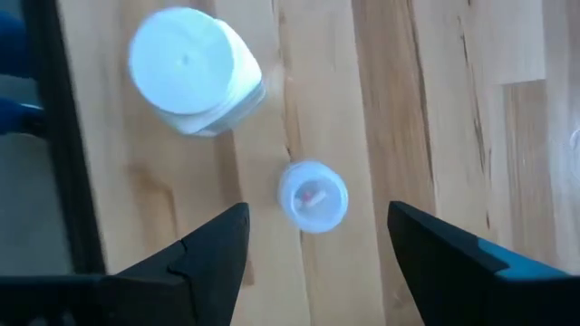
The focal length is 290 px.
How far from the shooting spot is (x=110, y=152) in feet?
0.628

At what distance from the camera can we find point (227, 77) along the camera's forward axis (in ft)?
0.359

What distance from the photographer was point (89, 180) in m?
0.192

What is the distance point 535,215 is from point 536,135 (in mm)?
60

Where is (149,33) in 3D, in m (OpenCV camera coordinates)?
(-0.053, -0.048, 0.106)

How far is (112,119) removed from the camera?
7.46 inches

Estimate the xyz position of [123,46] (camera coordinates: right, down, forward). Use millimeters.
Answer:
(-110, -75, 186)

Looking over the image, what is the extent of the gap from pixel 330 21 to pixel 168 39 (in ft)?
0.397

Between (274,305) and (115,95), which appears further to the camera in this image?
(274,305)

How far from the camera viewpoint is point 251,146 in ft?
0.646

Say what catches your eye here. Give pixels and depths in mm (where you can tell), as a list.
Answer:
- small clear-capped bottle (312, 196)
- larger white bottle (196, 70): 108 mm

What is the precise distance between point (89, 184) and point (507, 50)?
29.8cm

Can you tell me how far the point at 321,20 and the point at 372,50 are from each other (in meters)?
0.040

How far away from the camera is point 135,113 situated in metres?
0.190

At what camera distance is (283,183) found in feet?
0.640

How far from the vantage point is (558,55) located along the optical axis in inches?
8.07
